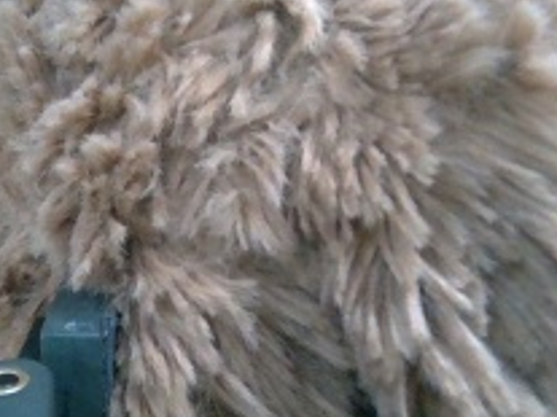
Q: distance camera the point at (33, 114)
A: Around 0.074 metres.
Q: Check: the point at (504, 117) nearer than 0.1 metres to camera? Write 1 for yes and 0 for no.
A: 1
